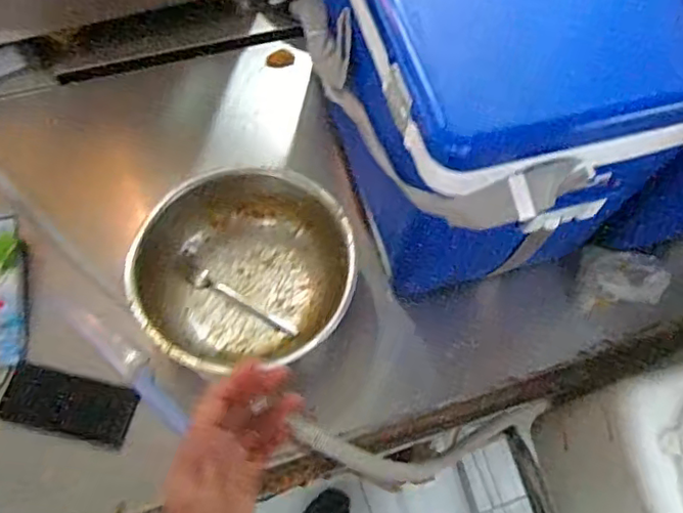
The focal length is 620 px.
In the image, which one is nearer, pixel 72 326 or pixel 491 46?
pixel 491 46

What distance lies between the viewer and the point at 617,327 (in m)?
0.87

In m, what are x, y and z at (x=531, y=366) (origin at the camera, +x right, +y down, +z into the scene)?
(0.274, 0.158, 0.896)

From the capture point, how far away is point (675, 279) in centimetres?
86.3

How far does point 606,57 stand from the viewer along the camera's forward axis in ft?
1.91

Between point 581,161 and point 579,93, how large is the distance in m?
0.06

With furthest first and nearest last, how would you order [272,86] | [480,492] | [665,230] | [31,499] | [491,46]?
1. [480,492]
2. [272,86]
3. [665,230]
4. [31,499]
5. [491,46]

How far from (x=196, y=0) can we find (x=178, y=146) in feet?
0.81

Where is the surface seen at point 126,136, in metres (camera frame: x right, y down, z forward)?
(-0.370, -0.206, 1.062)

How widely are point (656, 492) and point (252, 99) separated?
0.78m

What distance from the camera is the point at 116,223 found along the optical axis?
110.1 cm

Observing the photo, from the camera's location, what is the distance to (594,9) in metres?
0.62

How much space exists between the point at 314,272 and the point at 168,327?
207mm

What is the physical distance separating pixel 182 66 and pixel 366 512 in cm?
105.8

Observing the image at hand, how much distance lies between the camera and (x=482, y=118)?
544mm

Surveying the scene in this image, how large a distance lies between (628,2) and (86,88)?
80.0 cm

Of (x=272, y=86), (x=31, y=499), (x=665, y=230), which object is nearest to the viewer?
(x=31, y=499)

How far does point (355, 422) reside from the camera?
823 mm

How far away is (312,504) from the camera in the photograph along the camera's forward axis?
1.43m

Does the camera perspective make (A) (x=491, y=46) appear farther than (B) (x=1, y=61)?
No

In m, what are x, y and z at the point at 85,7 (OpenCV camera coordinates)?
(-0.391, -0.379, 0.940)

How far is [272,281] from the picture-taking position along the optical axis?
86.7cm
